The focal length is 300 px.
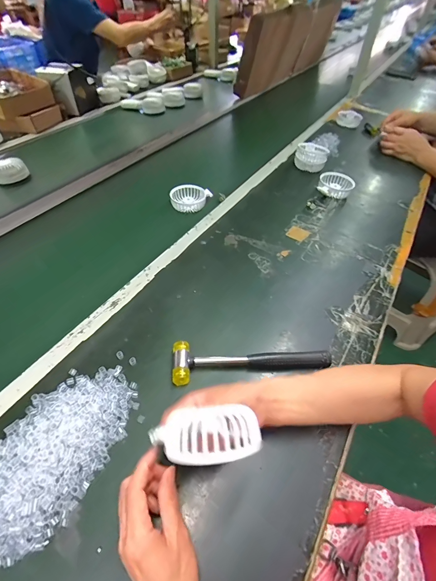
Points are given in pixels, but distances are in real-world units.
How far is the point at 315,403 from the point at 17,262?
756mm

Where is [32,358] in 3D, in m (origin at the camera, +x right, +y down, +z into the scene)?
(-0.467, 0.171, 0.767)

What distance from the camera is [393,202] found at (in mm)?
818

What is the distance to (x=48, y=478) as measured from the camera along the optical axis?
0.34 m

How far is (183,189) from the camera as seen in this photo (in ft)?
2.58

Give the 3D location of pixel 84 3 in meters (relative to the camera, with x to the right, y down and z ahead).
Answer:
(-0.589, -1.264, 1.341)

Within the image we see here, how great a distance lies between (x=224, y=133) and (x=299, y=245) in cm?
102.3

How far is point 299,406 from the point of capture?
1.238 feet

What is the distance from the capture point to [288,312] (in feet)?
1.77

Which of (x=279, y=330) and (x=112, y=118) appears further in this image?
(x=112, y=118)

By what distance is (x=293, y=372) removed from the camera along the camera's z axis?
1.523 feet

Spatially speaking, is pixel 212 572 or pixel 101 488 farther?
pixel 101 488

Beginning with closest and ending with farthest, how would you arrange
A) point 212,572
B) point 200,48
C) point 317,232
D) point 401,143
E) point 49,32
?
point 212,572 < point 317,232 < point 401,143 < point 49,32 < point 200,48

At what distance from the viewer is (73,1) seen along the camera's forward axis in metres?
1.33

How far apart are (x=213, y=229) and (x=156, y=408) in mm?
403

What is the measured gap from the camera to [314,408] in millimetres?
381

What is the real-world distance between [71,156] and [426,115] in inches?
52.60

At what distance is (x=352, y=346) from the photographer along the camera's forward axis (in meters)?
0.50

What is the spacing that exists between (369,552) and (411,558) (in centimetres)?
5.7

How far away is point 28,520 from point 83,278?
2.030 ft

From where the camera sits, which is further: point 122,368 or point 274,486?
point 122,368

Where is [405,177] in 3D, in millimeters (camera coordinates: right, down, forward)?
(568, -341, 922)

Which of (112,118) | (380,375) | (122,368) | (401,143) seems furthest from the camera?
(112,118)
